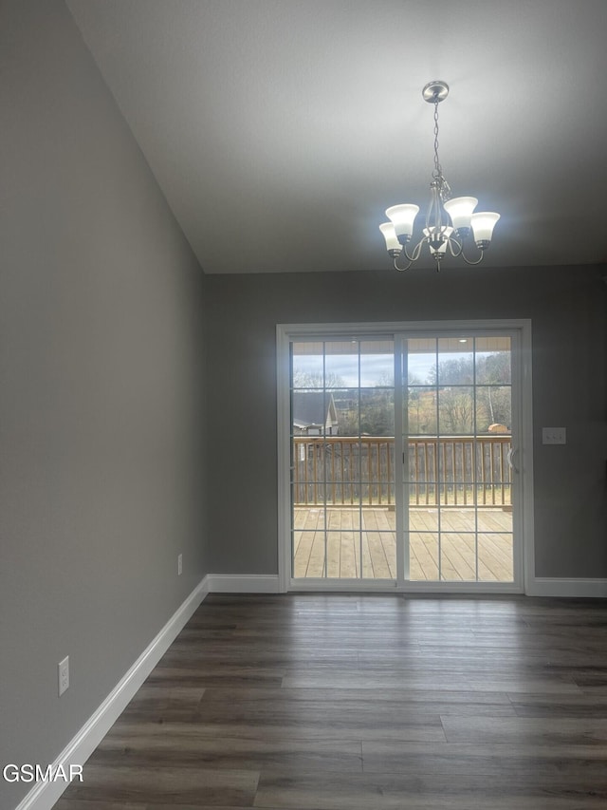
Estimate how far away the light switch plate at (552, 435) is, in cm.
370.7
